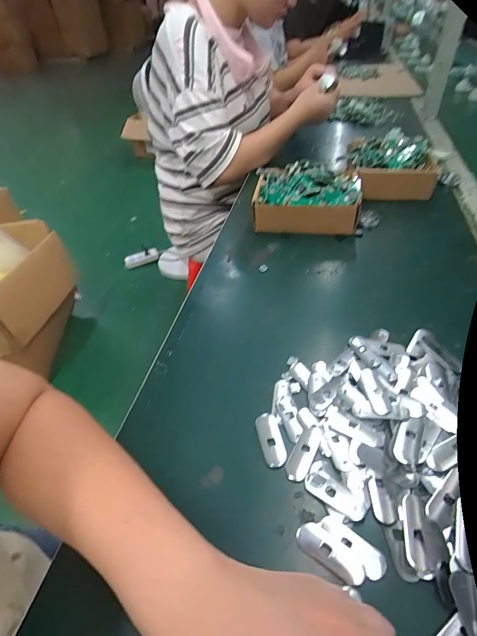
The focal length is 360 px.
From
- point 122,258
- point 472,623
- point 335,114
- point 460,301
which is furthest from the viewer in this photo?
point 122,258

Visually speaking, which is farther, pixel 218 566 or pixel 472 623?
pixel 472 623

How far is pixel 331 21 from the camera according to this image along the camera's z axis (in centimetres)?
181.2

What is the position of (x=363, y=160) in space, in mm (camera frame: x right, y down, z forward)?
(227, -287, 654)

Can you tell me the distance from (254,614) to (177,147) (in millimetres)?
799

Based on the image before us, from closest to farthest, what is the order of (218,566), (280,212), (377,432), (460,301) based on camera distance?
(218,566) → (377,432) → (460,301) → (280,212)

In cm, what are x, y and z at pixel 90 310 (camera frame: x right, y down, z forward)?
(-62.7, -3.3, 152.5)

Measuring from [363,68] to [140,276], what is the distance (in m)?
1.246

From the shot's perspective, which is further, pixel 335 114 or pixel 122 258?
pixel 122 258

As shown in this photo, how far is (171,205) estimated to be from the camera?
3.050 feet

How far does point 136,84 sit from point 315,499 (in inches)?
51.56

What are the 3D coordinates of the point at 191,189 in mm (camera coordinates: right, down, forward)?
(-115, -315, 884)

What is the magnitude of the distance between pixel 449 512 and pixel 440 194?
585mm

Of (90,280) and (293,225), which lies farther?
(90,280)

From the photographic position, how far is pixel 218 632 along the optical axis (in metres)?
0.172

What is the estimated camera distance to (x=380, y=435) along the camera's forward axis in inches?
12.39

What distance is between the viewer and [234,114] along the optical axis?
0.774 meters

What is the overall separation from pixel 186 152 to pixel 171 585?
74.1 cm

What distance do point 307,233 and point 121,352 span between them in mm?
1080

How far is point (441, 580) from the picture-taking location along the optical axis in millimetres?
244

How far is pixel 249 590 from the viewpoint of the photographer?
7.30 inches

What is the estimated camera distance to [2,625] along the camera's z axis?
23.4cm

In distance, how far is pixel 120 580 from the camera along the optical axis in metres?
0.201
